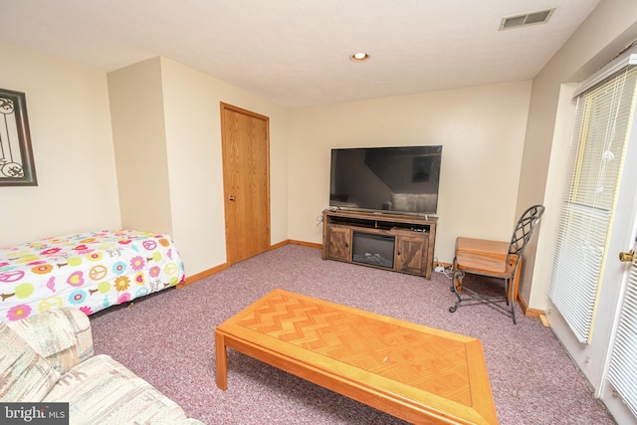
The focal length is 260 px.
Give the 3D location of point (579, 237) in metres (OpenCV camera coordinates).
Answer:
(1.86, 0.18, 1.83)

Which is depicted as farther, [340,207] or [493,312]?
[340,207]

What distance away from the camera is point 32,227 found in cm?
254

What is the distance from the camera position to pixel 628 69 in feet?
4.96

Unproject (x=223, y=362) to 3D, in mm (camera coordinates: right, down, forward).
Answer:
(-543, 859, 1472)

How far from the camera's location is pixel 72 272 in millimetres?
2035

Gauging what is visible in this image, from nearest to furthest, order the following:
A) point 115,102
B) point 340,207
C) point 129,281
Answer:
point 129,281, point 115,102, point 340,207

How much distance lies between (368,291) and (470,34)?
2474mm

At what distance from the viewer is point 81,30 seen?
205cm

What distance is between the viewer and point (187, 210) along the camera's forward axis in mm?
2906

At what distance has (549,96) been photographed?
2334mm

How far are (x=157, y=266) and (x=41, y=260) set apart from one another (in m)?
0.81

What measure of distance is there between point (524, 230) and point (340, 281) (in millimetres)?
1966

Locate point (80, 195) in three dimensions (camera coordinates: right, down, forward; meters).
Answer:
(-2.63, -0.19, 2.84)

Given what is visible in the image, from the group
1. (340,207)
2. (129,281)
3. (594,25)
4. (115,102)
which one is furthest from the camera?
(340,207)

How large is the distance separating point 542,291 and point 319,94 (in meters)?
3.31

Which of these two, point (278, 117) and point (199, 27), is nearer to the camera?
point (199, 27)

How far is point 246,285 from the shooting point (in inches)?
116

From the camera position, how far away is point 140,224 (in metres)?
3.00

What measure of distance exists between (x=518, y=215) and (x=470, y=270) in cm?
121

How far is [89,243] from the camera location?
2.47 meters

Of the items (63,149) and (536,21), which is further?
(63,149)

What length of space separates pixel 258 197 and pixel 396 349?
3.10 meters
